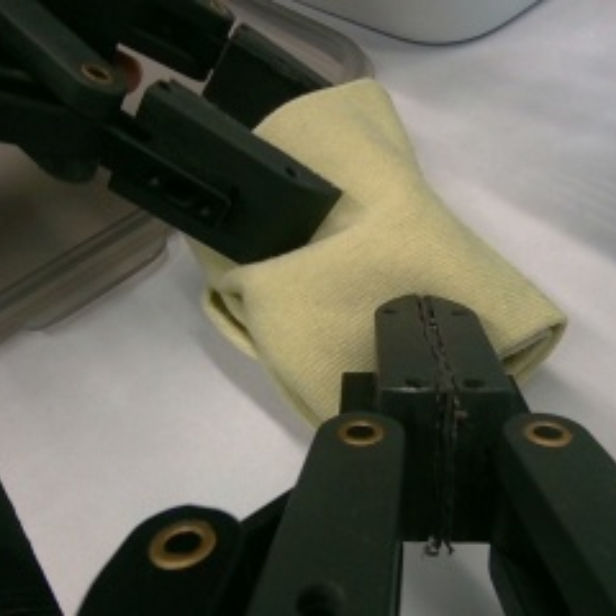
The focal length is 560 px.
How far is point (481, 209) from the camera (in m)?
0.151
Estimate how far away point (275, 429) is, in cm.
11.9
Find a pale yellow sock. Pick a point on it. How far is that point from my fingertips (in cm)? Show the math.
Where the fingertips would meet: at (417, 340), depth ≈ 11.2 cm
Pale yellow sock: at (391, 250), depth ≈ 9.9 cm
Forward = object depth - fingertip depth = 9.9 - 11.2 = -1.3 cm
Right of the fingertips ≈ -0.6 cm
Down from the fingertips ≈ -1.7 cm
Total distance = sqrt(forward^2 + right^2 + down^2) = sqrt((-1.3)^2 + (-0.6)^2 + (-1.7)^2) = 2.2 cm
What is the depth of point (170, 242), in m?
0.160
